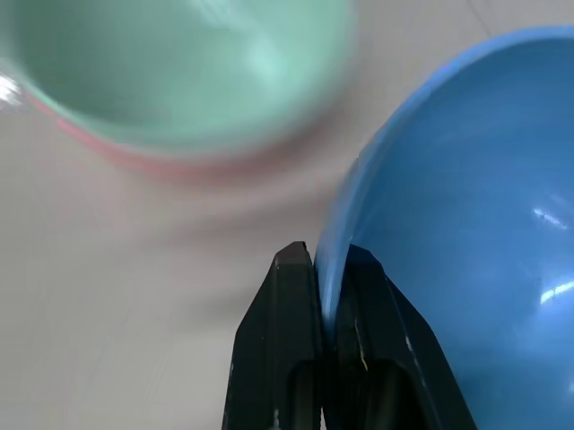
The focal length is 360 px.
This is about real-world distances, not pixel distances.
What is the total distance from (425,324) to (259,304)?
0.102 feet

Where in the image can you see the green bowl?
(180, 73)

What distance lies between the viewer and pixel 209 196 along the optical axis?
0.176 metres

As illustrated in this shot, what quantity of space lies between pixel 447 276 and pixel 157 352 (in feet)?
0.414

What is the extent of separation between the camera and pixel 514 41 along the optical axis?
69 mm

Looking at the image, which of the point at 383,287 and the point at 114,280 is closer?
the point at 383,287

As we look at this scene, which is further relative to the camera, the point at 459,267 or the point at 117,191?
the point at 117,191

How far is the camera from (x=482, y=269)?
132 millimetres

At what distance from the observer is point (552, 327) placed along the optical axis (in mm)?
135

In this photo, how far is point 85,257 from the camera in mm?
162

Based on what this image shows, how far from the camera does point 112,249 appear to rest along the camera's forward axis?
6.50 inches

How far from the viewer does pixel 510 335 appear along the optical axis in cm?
13.5

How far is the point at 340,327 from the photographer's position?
64 millimetres

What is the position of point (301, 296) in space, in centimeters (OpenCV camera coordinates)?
(0.4, 1.5, 6.6)

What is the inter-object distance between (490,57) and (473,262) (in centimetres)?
8.3

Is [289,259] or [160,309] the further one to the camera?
[160,309]

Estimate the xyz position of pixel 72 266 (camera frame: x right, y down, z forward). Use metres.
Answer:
(-0.096, 0.024, 0.161)
